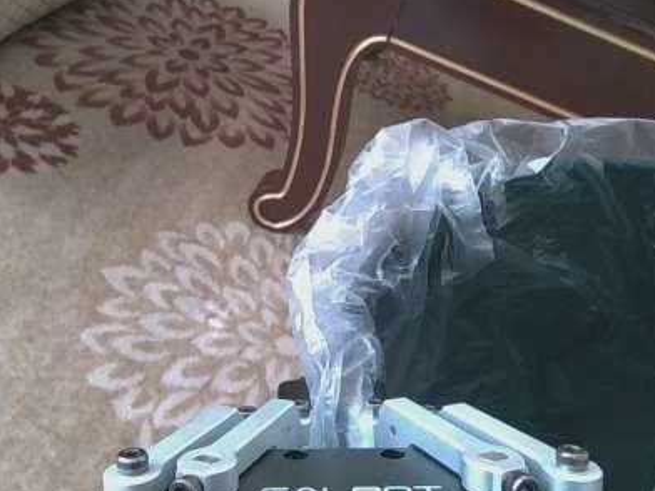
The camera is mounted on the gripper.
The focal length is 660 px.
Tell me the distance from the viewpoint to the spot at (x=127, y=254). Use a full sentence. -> From the viewpoint of this photo, the spot at (x=127, y=254) is 0.79 m away.
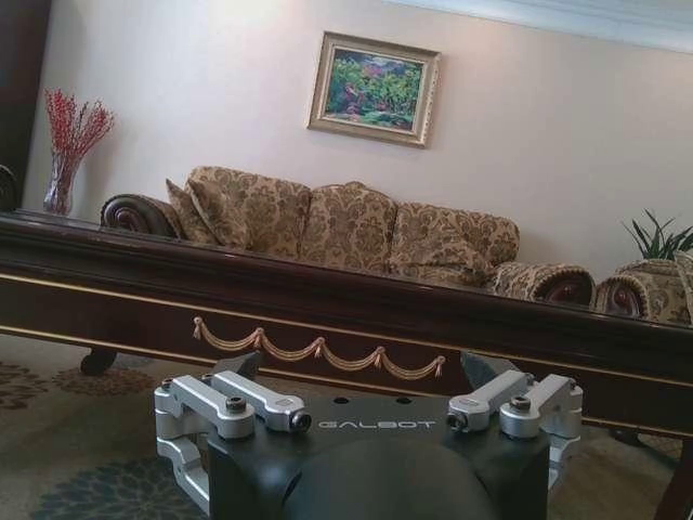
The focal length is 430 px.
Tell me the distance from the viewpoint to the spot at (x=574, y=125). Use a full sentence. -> From the viewpoint of this photo, the spot at (x=574, y=125) is 2.86 m away.
